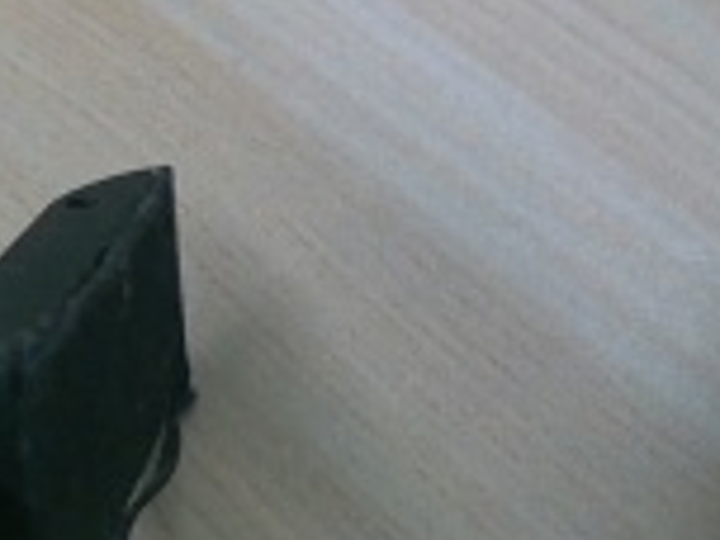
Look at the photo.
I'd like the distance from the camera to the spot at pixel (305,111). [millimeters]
about 122 mm
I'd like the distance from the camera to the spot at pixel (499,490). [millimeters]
about 102 mm
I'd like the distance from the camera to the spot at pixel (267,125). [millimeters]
about 122 mm
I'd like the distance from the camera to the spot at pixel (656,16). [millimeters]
about 126 mm
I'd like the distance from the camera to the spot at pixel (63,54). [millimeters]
about 127 mm
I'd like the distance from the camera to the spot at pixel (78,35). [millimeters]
about 129 mm
